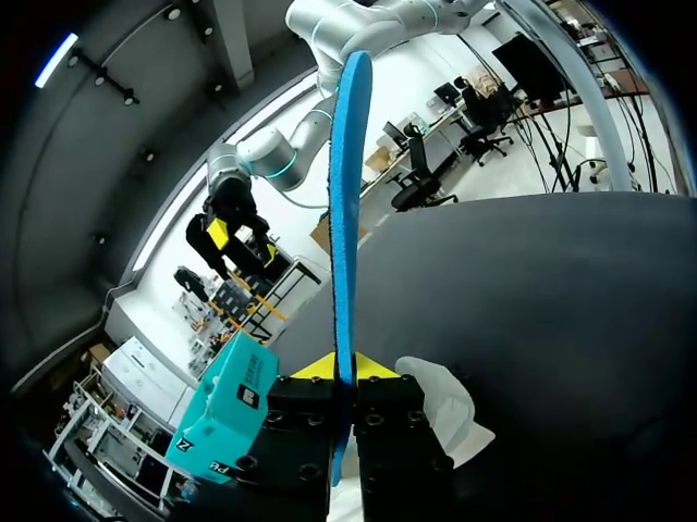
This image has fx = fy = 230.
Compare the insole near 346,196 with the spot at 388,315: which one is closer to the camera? The insole near 346,196.
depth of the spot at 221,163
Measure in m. Approx. 0.399 m.
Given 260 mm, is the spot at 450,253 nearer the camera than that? No.
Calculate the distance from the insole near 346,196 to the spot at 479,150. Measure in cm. Approx. 347.9 cm.
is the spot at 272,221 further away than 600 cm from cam No.
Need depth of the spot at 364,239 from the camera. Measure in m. Approx. 0.970 m.
